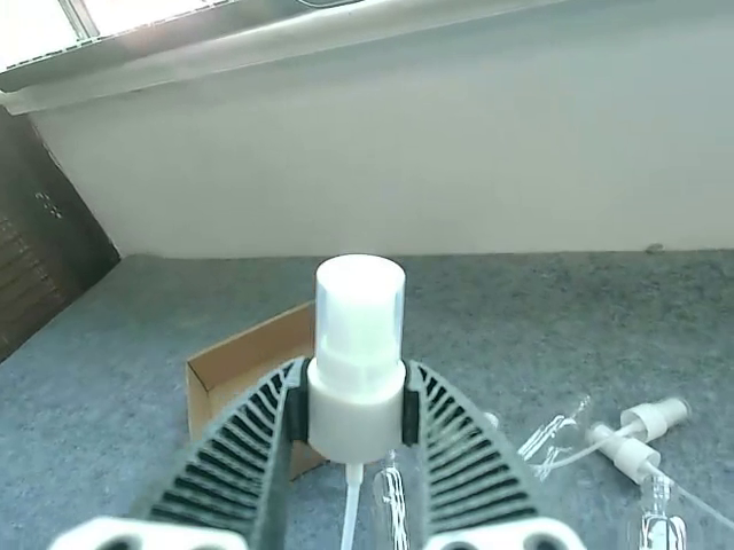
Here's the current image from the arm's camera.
Depth reading at the surface at (x=478, y=519)? -> Approximately 0.080 m.
Depth reading at the dark brown wooden panel at (x=41, y=252)? -> Approximately 0.731 m.
Depth reading at the surface at (x=246, y=53)? -> Approximately 0.492 m.
Depth reading at the surface at (x=434, y=287)? -> Approximately 0.535 m.
Depth reading at the surface at (x=647, y=379)? -> Approximately 0.379 m.
Depth reading at the surface at (x=522, y=296)? -> Approximately 0.485 m.
Along the viewing direction, how far away is the surface at (x=149, y=313)? -> 0.655 m from the camera.
What's the distance from my viewpoint to the surface at (x=85, y=496)? -> The camera is 0.440 m from the surface at (x=85, y=496).
